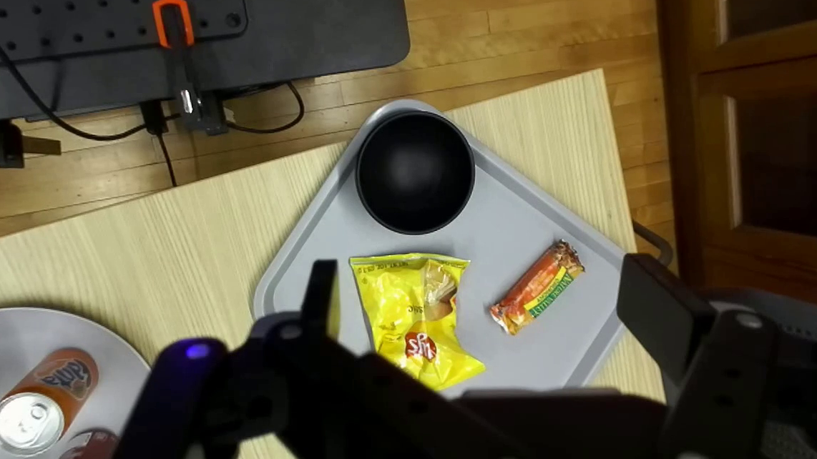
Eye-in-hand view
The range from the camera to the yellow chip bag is 21.9 inches.
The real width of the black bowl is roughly 4.7 inches.
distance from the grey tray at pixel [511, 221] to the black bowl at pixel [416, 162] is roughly 5.5 inches
